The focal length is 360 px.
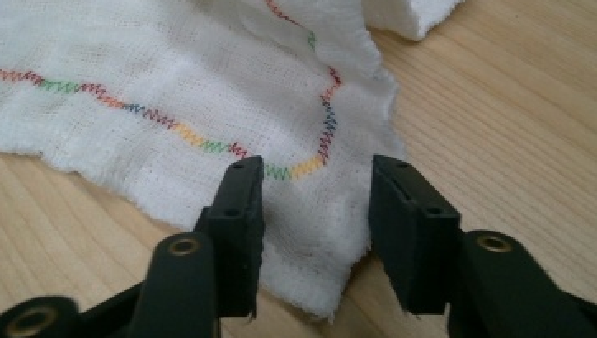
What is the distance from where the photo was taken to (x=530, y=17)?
0.478 ft

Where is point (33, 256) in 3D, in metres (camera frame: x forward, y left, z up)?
(0.110, 0.083, -0.027)

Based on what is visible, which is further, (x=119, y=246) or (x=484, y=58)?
(x=484, y=58)

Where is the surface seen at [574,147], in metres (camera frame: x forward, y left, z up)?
(0.121, -0.092, 0.007)

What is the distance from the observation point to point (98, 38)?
14.0cm

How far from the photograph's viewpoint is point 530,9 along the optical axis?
148 millimetres

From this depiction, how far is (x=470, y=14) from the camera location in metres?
0.147

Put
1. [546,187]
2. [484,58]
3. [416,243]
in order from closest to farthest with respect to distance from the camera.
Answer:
[416,243] → [546,187] → [484,58]

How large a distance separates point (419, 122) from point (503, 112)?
0.030 m

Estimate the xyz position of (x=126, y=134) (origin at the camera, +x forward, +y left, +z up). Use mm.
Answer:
(103, 50, 10)

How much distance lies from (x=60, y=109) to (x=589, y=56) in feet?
0.619

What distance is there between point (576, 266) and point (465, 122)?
2.10 inches

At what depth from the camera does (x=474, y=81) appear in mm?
133

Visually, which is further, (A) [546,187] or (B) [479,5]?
(B) [479,5]

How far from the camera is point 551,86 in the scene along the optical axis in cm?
13.2

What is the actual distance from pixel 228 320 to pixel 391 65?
10.6 centimetres

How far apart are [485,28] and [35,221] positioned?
0.179 m

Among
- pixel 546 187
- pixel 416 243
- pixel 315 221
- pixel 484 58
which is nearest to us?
pixel 416 243

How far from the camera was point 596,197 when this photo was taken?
4.50 inches

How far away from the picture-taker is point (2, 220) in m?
0.115

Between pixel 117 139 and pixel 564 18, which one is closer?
pixel 117 139

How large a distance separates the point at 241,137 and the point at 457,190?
7.0 centimetres

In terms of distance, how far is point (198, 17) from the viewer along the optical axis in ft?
0.465
